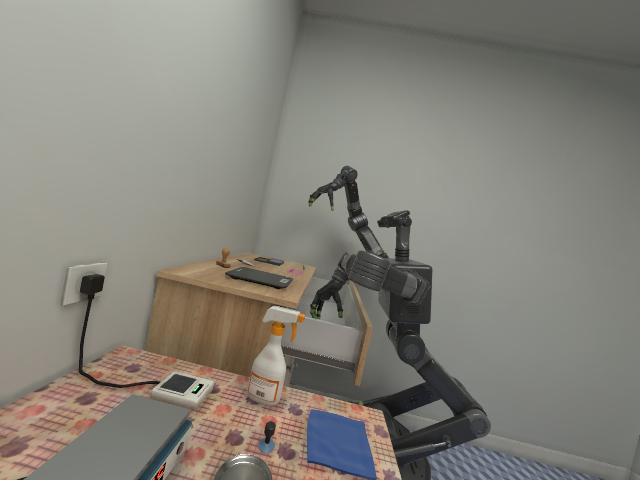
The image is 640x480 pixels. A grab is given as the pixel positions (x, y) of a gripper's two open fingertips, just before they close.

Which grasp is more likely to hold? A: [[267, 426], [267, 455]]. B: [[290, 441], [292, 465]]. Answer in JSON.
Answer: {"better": "A", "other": "misses"}

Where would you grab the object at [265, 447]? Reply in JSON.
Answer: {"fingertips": [[257, 438], [278, 442]]}

